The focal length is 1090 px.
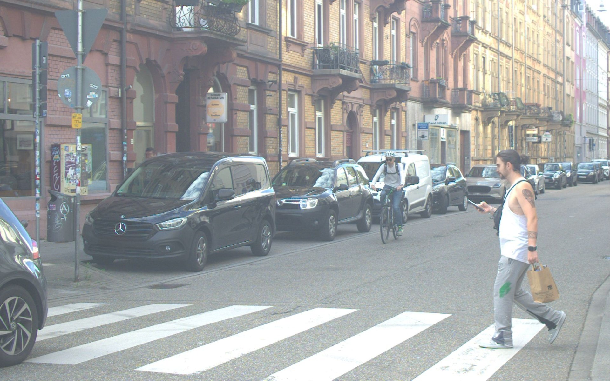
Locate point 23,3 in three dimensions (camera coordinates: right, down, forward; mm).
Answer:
(-5140, -3345, 20030)

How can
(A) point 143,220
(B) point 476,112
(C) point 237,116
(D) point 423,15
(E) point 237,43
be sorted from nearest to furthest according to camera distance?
1. (A) point 143,220
2. (E) point 237,43
3. (C) point 237,116
4. (D) point 423,15
5. (B) point 476,112

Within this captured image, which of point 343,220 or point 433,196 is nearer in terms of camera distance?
point 343,220

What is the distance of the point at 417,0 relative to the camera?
42.9 meters

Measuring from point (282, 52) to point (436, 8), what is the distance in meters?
18.3

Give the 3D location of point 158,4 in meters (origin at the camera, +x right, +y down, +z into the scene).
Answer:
(-3.31, -4.14, 24.92)

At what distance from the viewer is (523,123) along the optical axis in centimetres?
7131

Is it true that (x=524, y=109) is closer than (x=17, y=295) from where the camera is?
No

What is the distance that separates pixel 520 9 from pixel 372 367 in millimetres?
64836

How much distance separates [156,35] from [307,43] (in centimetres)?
1010

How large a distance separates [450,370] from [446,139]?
43.9 meters

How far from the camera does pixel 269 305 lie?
40.6 feet

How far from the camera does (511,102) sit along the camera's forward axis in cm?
6208

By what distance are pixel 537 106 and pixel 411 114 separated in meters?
32.9

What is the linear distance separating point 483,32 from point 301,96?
23285mm

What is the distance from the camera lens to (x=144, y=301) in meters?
13.1

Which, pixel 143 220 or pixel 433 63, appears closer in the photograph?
pixel 143 220

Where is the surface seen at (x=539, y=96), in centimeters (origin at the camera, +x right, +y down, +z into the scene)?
(1719, -652, 7898)

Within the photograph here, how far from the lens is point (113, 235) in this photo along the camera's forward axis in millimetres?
16387

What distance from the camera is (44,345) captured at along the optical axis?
27.7 feet

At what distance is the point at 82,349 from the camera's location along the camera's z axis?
29.9 ft

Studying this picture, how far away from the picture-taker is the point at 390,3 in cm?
4137

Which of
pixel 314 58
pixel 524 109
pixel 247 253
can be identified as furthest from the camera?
pixel 524 109
